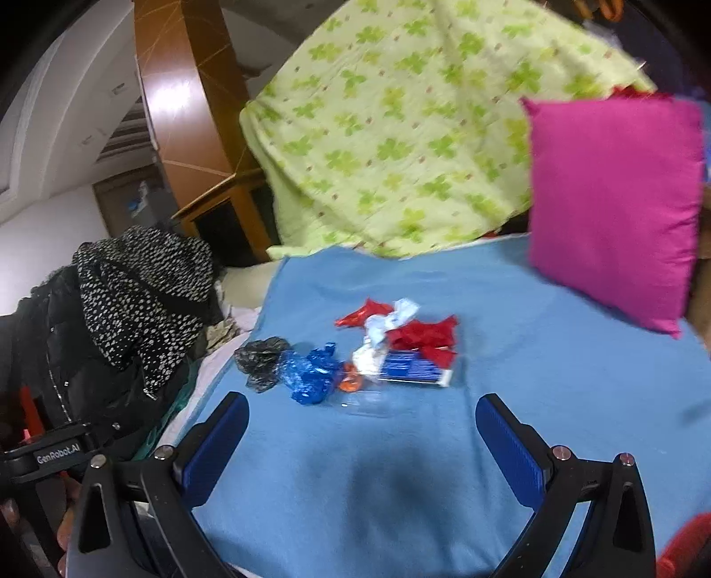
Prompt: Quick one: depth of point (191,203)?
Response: Looking through the camera, point (191,203) is about 96 cm away.

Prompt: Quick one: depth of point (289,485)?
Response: Looking through the camera, point (289,485) is about 29 cm away.

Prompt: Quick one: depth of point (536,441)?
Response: Looking through the camera, point (536,441) is about 7 cm away.

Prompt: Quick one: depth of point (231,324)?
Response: Looking through the camera, point (231,324) is about 76 cm away.

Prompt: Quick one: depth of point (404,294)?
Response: Looking through the camera, point (404,294) is about 59 cm away.

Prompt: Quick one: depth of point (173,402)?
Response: Looking through the camera, point (173,402) is about 49 cm away.

